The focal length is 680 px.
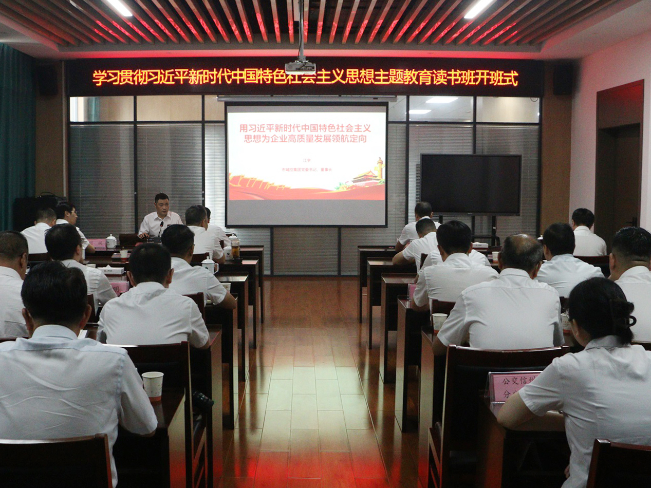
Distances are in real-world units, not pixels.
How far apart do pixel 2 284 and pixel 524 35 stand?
6.52 m

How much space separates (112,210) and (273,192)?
2153mm

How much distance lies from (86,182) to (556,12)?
6001 mm

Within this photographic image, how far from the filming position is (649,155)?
21.5ft

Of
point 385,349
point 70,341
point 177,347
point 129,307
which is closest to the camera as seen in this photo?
point 70,341

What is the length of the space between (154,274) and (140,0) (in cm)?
408

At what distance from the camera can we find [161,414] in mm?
1979

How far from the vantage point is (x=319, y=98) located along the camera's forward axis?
29.0 feet

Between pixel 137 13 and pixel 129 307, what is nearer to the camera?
pixel 129 307

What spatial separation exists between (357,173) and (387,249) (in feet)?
6.93

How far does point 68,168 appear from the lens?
8860 millimetres

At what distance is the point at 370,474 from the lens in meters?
3.23

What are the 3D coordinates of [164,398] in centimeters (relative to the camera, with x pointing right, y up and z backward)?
(-51, -49, -215)

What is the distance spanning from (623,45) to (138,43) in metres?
5.40

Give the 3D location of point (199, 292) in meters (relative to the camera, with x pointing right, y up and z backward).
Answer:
(-0.65, -0.25, -3.49)

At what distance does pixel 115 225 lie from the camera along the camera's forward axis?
897 cm

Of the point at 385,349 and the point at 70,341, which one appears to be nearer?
the point at 70,341

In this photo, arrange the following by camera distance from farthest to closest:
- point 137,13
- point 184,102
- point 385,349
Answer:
point 184,102
point 137,13
point 385,349

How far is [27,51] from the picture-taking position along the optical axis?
7959mm

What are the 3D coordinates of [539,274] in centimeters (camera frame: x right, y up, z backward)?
(116, -17, -374)

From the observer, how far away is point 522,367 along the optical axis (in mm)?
2284

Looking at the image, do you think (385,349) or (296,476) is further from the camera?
(385,349)

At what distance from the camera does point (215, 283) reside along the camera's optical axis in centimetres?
362
